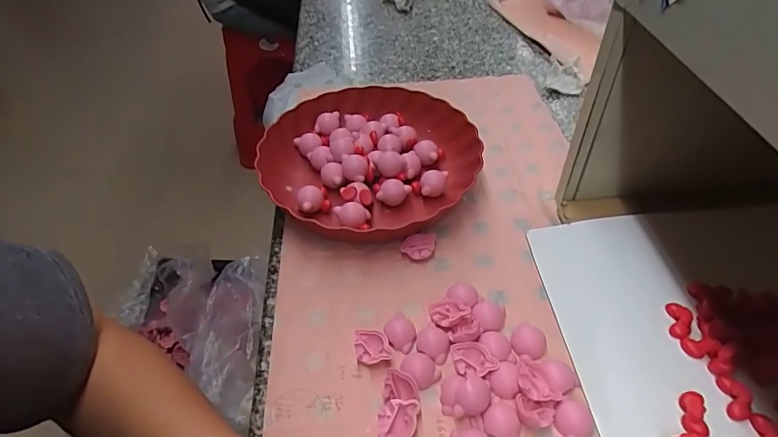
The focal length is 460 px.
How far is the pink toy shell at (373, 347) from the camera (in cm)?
38.5
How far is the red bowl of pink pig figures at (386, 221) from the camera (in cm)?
53.1
